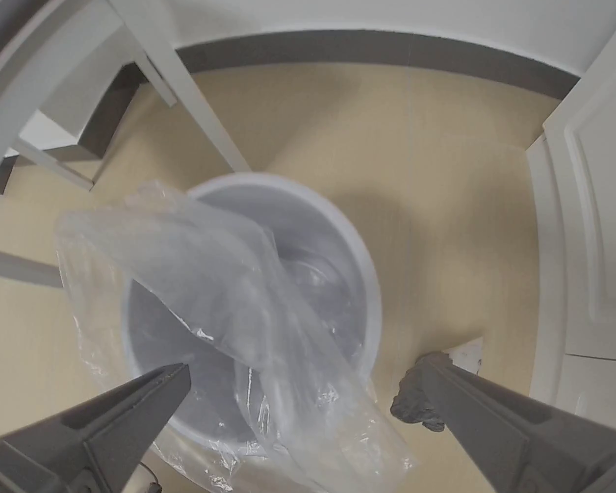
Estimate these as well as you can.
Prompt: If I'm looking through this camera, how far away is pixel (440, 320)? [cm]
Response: 38.1

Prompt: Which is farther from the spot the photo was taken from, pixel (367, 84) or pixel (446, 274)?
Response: pixel (367, 84)

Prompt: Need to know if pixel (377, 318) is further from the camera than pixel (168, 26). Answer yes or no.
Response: No.

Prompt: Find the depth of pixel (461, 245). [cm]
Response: 40.2

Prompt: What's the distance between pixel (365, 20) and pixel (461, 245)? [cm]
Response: 49.3

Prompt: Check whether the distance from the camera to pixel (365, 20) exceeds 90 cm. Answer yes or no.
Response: No.

